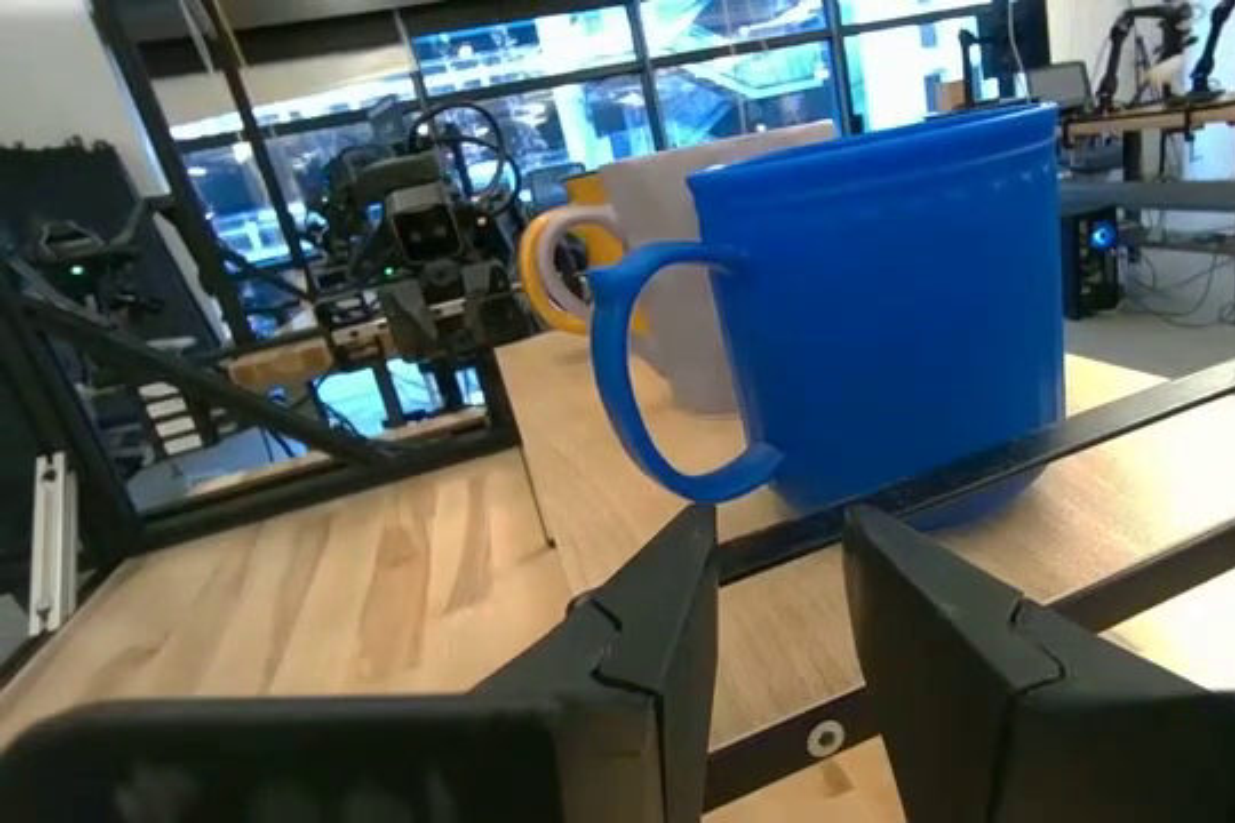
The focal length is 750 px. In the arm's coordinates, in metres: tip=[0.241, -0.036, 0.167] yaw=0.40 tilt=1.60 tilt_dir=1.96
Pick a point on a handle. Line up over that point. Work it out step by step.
Handle: at (618, 282)
Spot straight below the gripper: below the picture
Gap right in the picture: about -0.027 m
Gap up in the picture: about 0.054 m
Picture right, in the arm's axes = (cos(yaw), sin(yaw)) = (cos(0.40), sin(0.40)) = (0.921, 0.389)
Picture up, in the arm's axes = (-sin(yaw), cos(yaw)) = (-0.389, 0.921)
Move = gap right * picture right + gap up * picture up = -0.027 * (0.921, 0.389) + 0.054 * (-0.389, 0.921) = (-0.046, 0.039) m
Goal = tip + move = (0.241, -0.036) + (-0.046, 0.039) = (0.195, 0.003) m
Distance to move = sqrt((-0.046)^2 + 0.039^2) = 0.060 m
Lined up to begin with (within 0.02 m)? 0.060 >= 0.02, so no
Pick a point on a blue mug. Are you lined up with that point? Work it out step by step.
Blue mug: at (877, 248)
Spot straight below the gripper: below the picture
Gap right in the picture: about 0.027 m
Gap up in the picture: about 0.064 m
Picture right, in the arm's axes = (cos(yaw), sin(yaw)) = (cos(0.40), sin(0.40)) = (0.921, 0.389)
Picture up, in the arm's axes = (-sin(yaw), cos(yaw)) = (-0.389, 0.921)
Move = gap right * picture right + gap up * picture up = 0.027 * (0.921, 0.389) + 0.064 * (-0.389, 0.921) = (0.000, 0.069) m
Goal = tip + move = (0.241, -0.036) + (0.000, 0.069) = (0.241, 0.033) m
Distance to move = sqrt(0.000^2 + 0.069^2) = 0.069 m
Lined up (within 0.02 m)? 0.069 >= 0.02, so no
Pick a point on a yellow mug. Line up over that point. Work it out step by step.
Yellow mug: at (586, 213)
Spot straight below the gripper: below the picture
Gap right in the picture: about -0.074 m
Gap up in the picture: about 0.282 m
Picture right, in the arm's axes = (cos(yaw), sin(yaw)) = (cos(0.40), sin(0.40)) = (0.921, 0.389)
Picture up, in the arm's axes = (-sin(yaw), cos(yaw)) = (-0.389, 0.921)
Move = gap right * picture right + gap up * picture up = -0.074 * (0.921, 0.389) + 0.282 * (-0.389, 0.921) = (-0.178, 0.231) m
Goal = tip + move = (0.241, -0.036) + (-0.178, 0.231) = (0.063, 0.195) m
Distance to move = sqrt((-0.178)^2 + 0.231^2) = 0.292 m
Lined up to begin with (within 0.02 m)? 0.292 >= 0.02, so no
